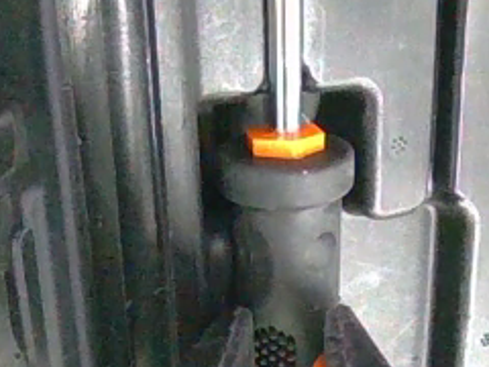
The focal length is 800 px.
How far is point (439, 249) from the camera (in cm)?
16.9
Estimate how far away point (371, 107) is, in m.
0.143
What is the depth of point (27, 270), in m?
0.125
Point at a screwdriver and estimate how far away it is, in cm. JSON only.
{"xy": [290, 172], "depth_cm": 13.0}
